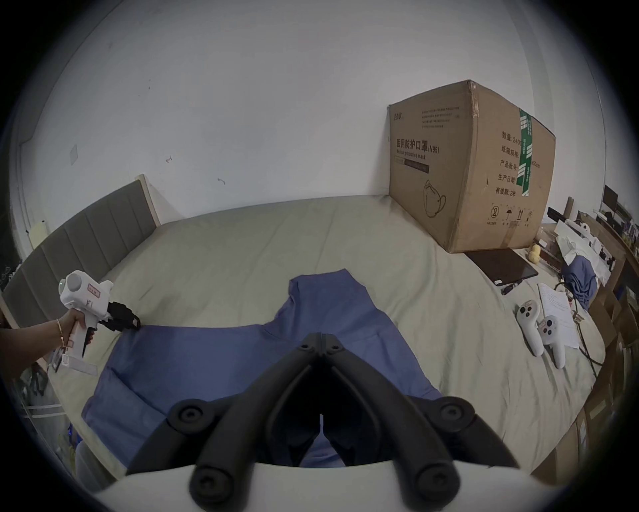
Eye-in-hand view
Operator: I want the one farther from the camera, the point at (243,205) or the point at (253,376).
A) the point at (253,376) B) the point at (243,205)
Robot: B
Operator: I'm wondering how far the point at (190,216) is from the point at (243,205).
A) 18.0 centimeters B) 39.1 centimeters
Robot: B
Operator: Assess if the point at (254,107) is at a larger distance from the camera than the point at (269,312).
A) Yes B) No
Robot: A
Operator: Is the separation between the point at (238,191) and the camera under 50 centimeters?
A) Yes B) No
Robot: B
